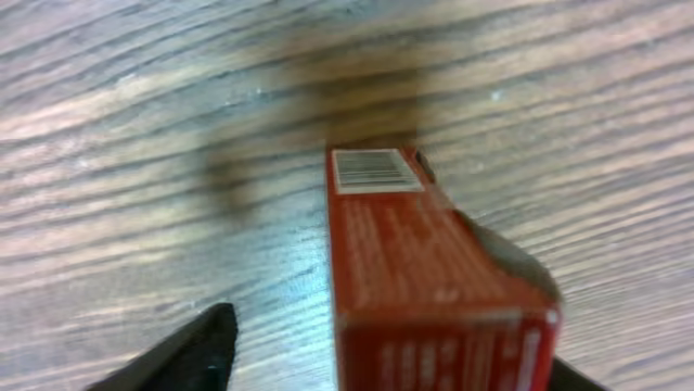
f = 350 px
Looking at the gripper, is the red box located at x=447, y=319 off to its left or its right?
It's right for the red box located at x=447, y=319.
